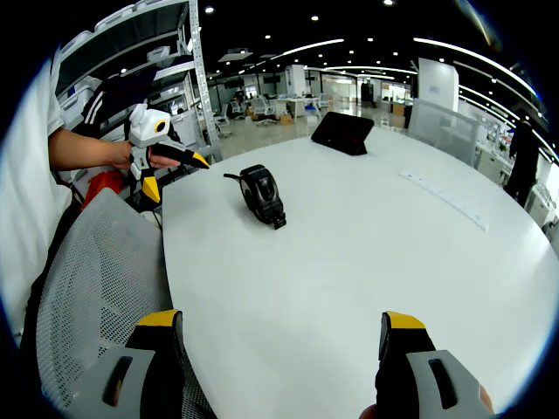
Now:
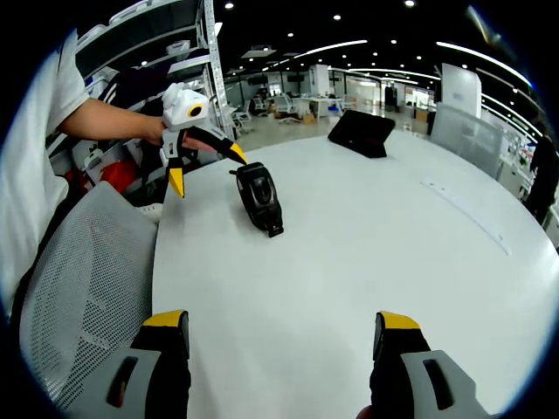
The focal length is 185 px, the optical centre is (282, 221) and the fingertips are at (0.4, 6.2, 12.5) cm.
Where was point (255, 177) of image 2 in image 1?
[260, 178]
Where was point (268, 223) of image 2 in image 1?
[273, 218]
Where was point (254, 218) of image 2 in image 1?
[260, 214]
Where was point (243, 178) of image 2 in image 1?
[249, 179]
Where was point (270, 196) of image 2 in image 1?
[273, 194]
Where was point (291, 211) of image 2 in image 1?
[290, 208]
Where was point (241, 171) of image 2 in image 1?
[246, 173]
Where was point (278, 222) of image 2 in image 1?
[281, 216]
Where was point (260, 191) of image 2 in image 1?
[266, 190]
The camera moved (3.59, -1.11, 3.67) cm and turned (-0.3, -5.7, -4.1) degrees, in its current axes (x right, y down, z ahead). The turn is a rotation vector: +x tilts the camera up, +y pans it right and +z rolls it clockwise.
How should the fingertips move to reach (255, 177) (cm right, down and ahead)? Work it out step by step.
Same point in image 1: (260, 178)
Lens distortion: small
Corrected for the turn = (260, 178) rotated by (0.3, 5.7, 4.1) degrees = (282, 176)
Disparity in x = 282 - 255 = 27 px
Pixels from centre = 282 - 282 = 0 px
Depth = (focal length · move right - pixels from centre · move ahead) / disparity = (185 · 3.59 - 0 · 3.67) / 27 = (664.15 - 0) / 27 = 664.15 / 27 = 24.6 cm
Right of the camera = (x - centre x) · depth / focal length = (255 - 282) · 24.6 / 185 = -3.6 cm
Down from the camera = (y - centre y) · depth / focal length = (177 - 221) · 24.6 / 185 = -5.9 cm
Offset = (right, down, depth) - fingertips = (-3.6, -5.9, 24.6) - (0.4, 6.2, 12.5) = (-4.0, -12.1, 12.1) cm
Between the fingers? no
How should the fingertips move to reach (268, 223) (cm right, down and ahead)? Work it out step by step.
Same point in image 1: (273, 218)
Lens distortion: small
Corrected for the turn = (273, 218) rotated by (0.3, 5.7, 4.1) degrees = (292, 217)
Disparity in x = 292 - 268 = 24 px
Pixels from centre = 292 - 282 = 10 px
Depth = (focal length · move right - pixels from centre · move ahead) / disparity = (185 · 3.59 - 10 · 3.67) / 24 = (664.15 - 36.7) / 24 = 627.45 / 24 = 26.1 cm
Right of the camera = (x - centre x) · depth / focal length = (268 - 282) · 26.1 / 185 = -2.0 cm
Down from the camera = (y - centre y) · depth / focal length = (223 - 221) · 26.1 / 185 = 0.3 cm
Offset = (right, down, depth) - fingertips = (-2.0, 0.3, 26.1) - (0.4, 6.2, 12.5) = (-2.4, -5.9, 13.6) cm
Between the fingers? no
